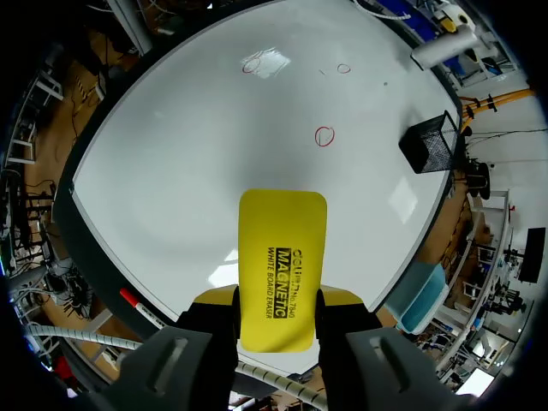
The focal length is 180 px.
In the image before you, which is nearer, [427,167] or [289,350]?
[289,350]

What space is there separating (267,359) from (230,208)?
0.867 feet

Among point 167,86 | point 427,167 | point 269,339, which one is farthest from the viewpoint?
point 427,167

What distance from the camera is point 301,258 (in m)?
0.090

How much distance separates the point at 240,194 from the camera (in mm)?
218

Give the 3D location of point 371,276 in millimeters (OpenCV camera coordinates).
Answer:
(152, 110, 252)

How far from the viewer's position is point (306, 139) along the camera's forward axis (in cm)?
22.6

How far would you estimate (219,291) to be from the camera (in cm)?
8.8

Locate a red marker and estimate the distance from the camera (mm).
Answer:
(141, 309), 195 mm

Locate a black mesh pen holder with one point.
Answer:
(432, 141)

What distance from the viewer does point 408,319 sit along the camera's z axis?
97.9 cm

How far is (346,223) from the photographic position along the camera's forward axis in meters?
0.240

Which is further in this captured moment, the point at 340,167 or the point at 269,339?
the point at 340,167

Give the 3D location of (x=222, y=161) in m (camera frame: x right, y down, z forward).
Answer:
(-0.070, -0.060, 0.212)

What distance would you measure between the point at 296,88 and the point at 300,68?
0.045 metres

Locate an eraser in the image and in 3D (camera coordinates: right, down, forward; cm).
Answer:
(282, 270), at (0.2, 3.1, 8.9)

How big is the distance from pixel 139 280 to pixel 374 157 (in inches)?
16.02

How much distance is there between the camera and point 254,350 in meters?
0.086

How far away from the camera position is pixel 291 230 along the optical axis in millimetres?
91

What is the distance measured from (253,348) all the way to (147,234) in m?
0.206
